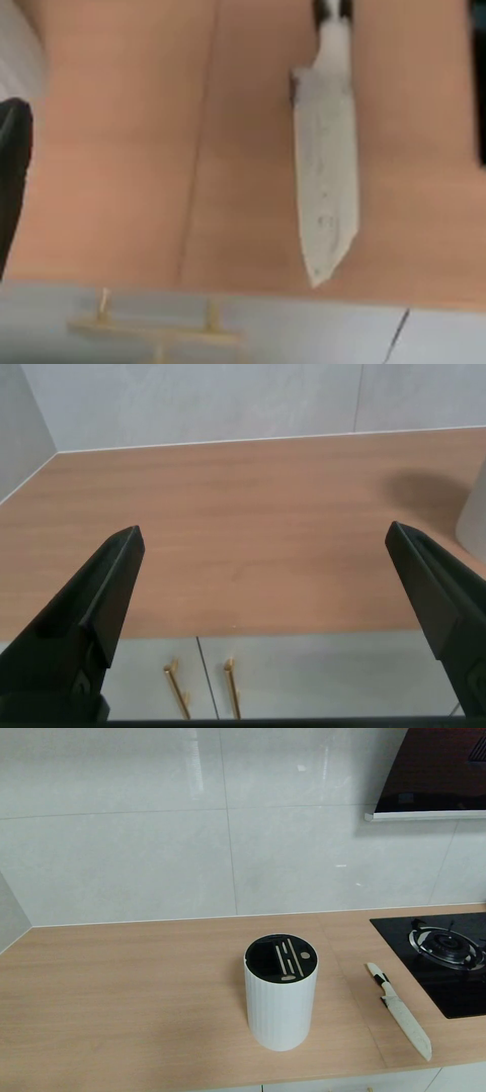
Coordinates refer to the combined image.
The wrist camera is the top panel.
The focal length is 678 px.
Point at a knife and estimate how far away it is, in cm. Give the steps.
Position in the image: (323, 149)
Edge pixels: (294, 114), (354, 112)
Apparent size = sqrt((354 - 294)**2 + (114 - 112)**2) = 60 px
Real size ~ 4.1 cm
Distance from the camera = focal length * real size / apparent size = 678 * 4.1 / 60 = 46.3 cm
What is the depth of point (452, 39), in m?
0.492
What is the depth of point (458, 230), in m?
0.433
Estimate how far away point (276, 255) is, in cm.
43.9
